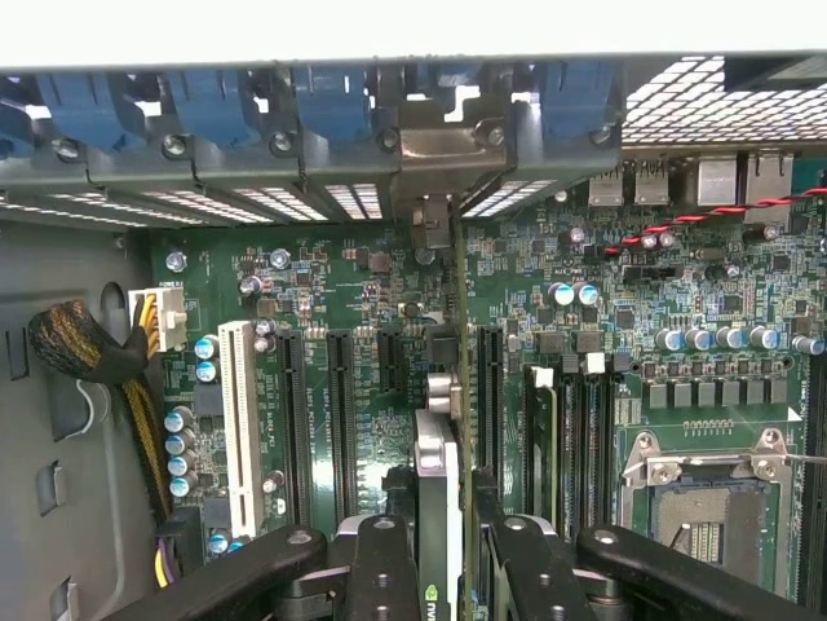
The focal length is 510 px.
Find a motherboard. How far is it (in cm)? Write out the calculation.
Position in the image: (636, 343)
Edges: (163, 358), (809, 398)
Size in pixels = √((809 - 163)² + (398 - 358)²) = 647 px
Actual size ≈ 27.7 cm
Distance = focal length × actual size / size in pixels = 510 × 27.7 / 647 = 21.8 cm
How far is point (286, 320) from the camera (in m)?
0.21
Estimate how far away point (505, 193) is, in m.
0.13
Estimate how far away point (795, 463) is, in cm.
22.1
